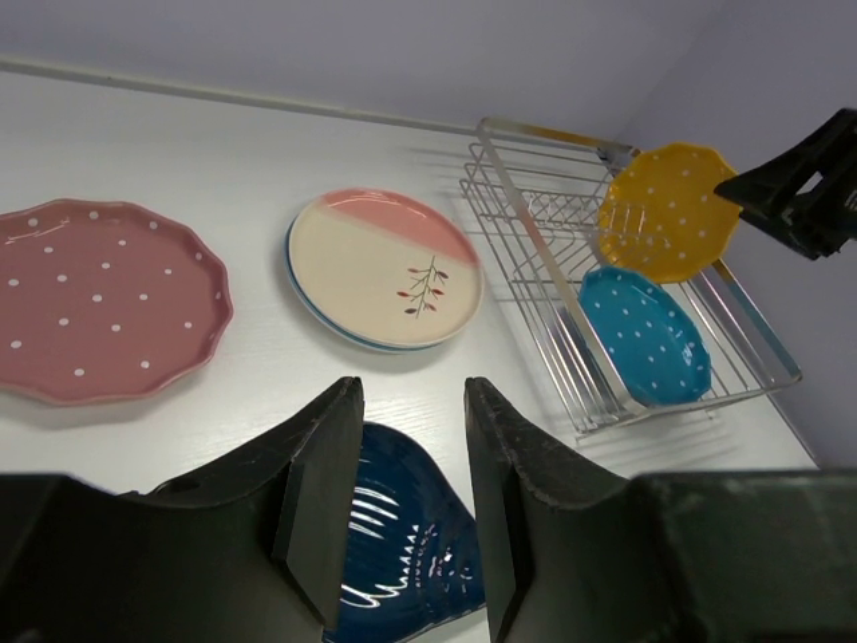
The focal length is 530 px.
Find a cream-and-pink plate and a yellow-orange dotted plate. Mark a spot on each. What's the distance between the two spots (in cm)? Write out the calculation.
Cream-and-pink plate: at (382, 268), depth ≈ 54.0 cm
Yellow-orange dotted plate: at (664, 221), depth ≈ 70.2 cm
Difference in the image plane ≈ 37.4 cm
Depth difference = 70.2 − 54.0 = 16.2 cm
Distance = √(difference in the image plane² + depth difference²) = √(37.4² + 16.2²) = 40.8 cm
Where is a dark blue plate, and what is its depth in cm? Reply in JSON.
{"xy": [411, 579], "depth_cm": 37.3}
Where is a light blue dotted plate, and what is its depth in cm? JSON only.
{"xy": [652, 342], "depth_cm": 63.7}
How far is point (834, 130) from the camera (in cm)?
41.6
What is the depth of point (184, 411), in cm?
39.5
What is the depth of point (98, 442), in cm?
35.9
